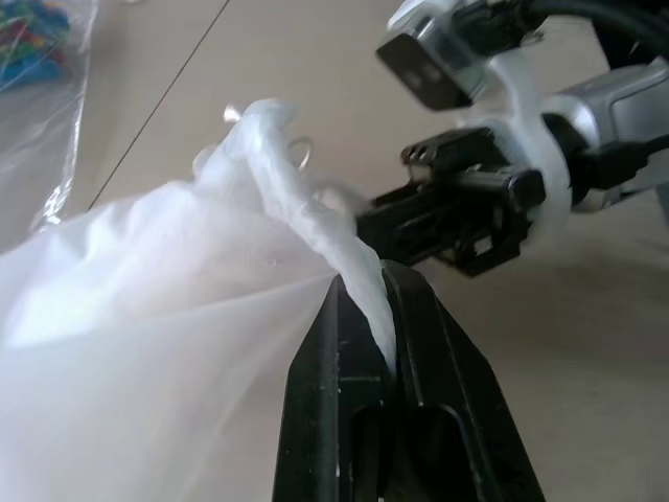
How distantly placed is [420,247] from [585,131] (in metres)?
0.08

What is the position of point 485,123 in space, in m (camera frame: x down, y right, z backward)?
(-0.051, 0.059, -0.163)

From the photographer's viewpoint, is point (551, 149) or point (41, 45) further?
point (41, 45)

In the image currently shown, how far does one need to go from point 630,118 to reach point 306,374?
0.571ft

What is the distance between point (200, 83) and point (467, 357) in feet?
0.95

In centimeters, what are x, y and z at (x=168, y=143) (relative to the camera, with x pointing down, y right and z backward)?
(-6.8, -10.4, -25.7)

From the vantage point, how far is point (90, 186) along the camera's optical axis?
23.0 centimetres

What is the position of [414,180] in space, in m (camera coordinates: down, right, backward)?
(-0.030, 0.032, -0.168)

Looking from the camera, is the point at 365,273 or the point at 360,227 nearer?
the point at 365,273

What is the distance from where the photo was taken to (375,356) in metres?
0.06

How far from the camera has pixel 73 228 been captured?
186 millimetres

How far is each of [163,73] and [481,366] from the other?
0.31 meters

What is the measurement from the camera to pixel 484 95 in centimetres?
16.2

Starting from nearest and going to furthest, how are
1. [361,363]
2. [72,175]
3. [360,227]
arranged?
1. [361,363]
2. [360,227]
3. [72,175]

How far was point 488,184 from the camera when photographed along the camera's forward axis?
14.5 cm

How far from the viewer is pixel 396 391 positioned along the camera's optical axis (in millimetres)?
62

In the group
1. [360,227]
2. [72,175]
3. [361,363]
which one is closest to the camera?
[361,363]

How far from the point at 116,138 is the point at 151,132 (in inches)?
0.81

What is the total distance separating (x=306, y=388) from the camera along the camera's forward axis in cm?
6.1

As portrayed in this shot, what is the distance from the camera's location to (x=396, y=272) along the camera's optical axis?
7.8 cm

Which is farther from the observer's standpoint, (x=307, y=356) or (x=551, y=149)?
(x=551, y=149)

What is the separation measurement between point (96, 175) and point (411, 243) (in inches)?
7.45

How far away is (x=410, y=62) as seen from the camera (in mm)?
159
